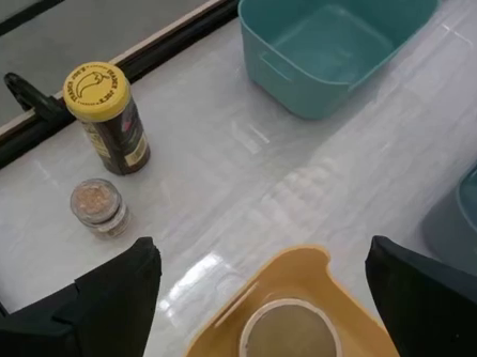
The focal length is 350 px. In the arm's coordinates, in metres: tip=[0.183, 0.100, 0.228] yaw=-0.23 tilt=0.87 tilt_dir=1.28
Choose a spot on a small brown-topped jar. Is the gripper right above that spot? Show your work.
Small brown-topped jar: pixel (96, 204)
Going straight down, the gripper lands at: (225, 341)
Gap right in the picture ≈ -0.111 m
Gap up in the picture ≈ 0.097 m
Picture right, in the arm's axes = (cos(yaw), sin(yaw)) = (cos(-0.23), sin(-0.23)) = (0.974, -0.228)
Picture up, in the arm's axes = (-sin(yaw), cos(yaw)) = (0.228, 0.974)
Move = gap right × picture right + gap up × picture up = -0.111 × (0.974, -0.228) + 0.097 × (0.228, 0.974) = (-0.086, 0.120) m
New position = tip + move = (0.183, 0.100) + (-0.086, 0.120) = (0.097, 0.220) m
Distance to move = √((-0.086)² + 0.120²) = 0.148 m
Lined up (within 0.02 m)? 0.148 ≥ 0.02, so no
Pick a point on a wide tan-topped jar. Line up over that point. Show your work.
Wide tan-topped jar: pixel (290, 342)
Going straight down, the gripper lands at: (225, 341)
Gap right in the picture ≈ 0.032 m
Gap up in the picture ≈ -0.012 m
Picture right, in the arm's axes = (cos(yaw), sin(yaw)) = (cos(-0.23), sin(-0.23)) = (0.974, -0.228)
Picture up, in the arm's axes = (-sin(yaw), cos(yaw)) = (0.228, 0.974)
Move = gap right × picture right + gap up × picture up = 0.032 × (0.974, -0.228) + (-0.012) × (0.228, 0.974) = (0.028, -0.019) m
New position = tip + move = (0.183, 0.100) + (0.028, -0.019) = (0.211, 0.081) m
Distance to move = √(0.028² + (-0.019)²) = 0.034 m
Already lined up (within 0.02 m)? 0.034 ≥ 0.02, so no
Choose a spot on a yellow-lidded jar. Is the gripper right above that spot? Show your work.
Yellow-lidded jar: pixel (107, 119)
Going straight down, the gripper lands at: (225, 341)
Gap right in the picture ≈ -0.101 m
Gap up in the picture ≈ 0.149 m
Picture right, in the arm's axes = (cos(yaw), sin(yaw)) = (cos(-0.23), sin(-0.23)) = (0.974, -0.228)
Picture up, in the arm's axes = (-sin(yaw), cos(yaw)) = (0.228, 0.974)
Move = gap right × picture right + gap up × picture up = -0.101 × (0.974, -0.228) + 0.149 × (0.228, 0.974) = (-0.064, 0.168) m
New position = tip + move = (0.183, 0.100) + (-0.064, 0.168) = (0.119, 0.268) m
Distance to move = √((-0.064)² + 0.168²) = 0.180 m
Lined up (within 0.02 m)? 0.180 ≥ 0.02, so no
